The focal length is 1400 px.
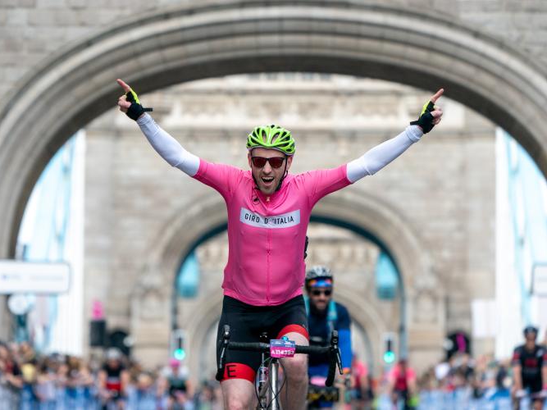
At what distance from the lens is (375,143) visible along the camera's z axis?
35.2 m

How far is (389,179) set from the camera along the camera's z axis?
35.3 meters

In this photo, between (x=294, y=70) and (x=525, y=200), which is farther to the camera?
(x=525, y=200)

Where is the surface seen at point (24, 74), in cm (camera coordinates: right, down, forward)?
(-331, -173, 1858)

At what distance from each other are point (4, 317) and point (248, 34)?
5092 millimetres

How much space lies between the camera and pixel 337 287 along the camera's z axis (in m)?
49.6

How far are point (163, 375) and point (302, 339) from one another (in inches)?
845

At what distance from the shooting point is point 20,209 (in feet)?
62.8

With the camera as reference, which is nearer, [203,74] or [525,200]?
[203,74]

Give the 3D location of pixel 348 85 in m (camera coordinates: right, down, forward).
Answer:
(1.91, -3.03, 35.53)

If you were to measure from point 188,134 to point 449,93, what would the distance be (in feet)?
54.8

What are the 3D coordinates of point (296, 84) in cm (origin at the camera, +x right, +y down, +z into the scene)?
(58, -305, 3562)

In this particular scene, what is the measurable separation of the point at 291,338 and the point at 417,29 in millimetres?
11425

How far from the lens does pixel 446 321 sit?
114 feet

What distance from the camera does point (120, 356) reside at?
22.3m

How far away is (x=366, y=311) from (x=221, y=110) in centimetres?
1731

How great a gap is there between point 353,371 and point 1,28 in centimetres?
697

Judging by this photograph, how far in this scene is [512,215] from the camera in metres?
29.6

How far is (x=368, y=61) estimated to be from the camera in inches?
737

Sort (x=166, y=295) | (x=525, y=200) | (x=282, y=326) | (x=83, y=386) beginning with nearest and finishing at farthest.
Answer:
1. (x=282, y=326)
2. (x=83, y=386)
3. (x=525, y=200)
4. (x=166, y=295)

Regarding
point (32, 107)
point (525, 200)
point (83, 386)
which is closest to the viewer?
point (32, 107)

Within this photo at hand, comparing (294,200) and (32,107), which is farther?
(32,107)

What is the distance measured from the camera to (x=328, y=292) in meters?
11.4
